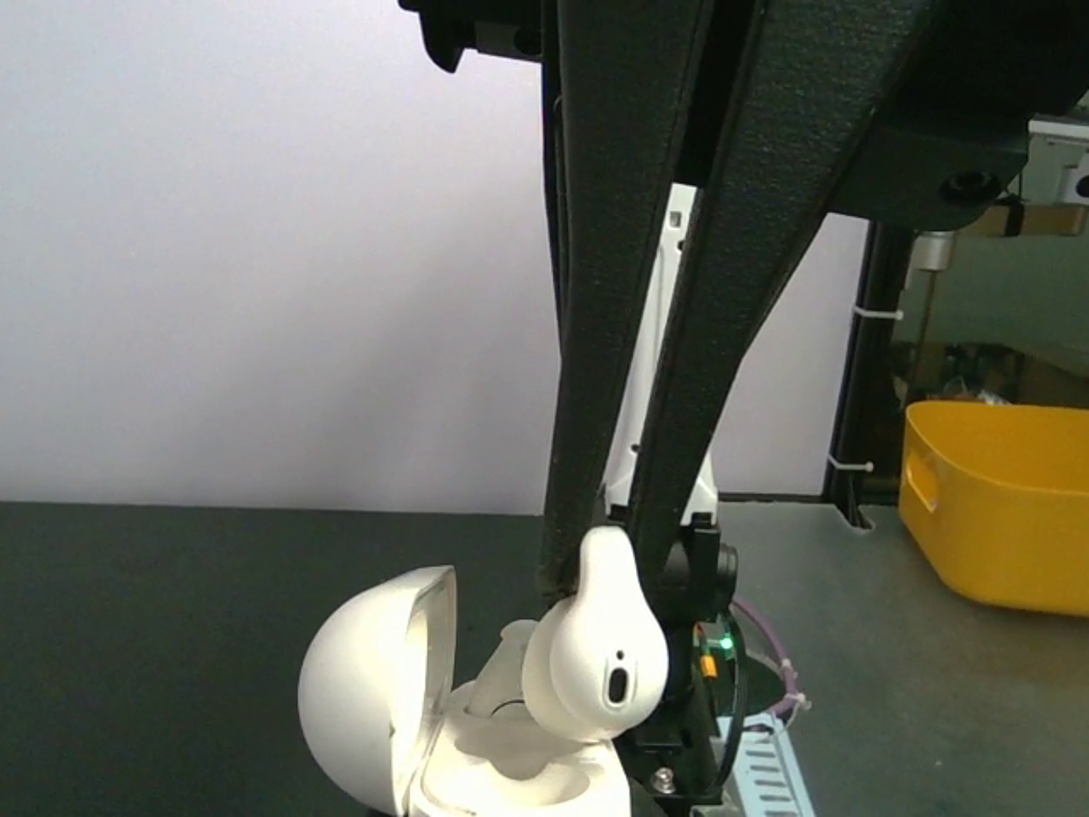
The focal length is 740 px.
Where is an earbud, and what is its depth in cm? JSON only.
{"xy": [594, 664], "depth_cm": 7.7}
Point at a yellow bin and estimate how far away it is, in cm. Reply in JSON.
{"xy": [1066, 502], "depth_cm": 54.3}
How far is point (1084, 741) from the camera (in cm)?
47.0
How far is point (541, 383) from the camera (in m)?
0.762
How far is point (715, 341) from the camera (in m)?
0.082
